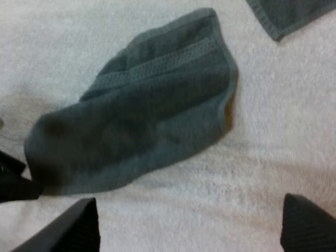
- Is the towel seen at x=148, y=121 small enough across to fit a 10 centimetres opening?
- no
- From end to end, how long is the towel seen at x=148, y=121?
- 329 millimetres
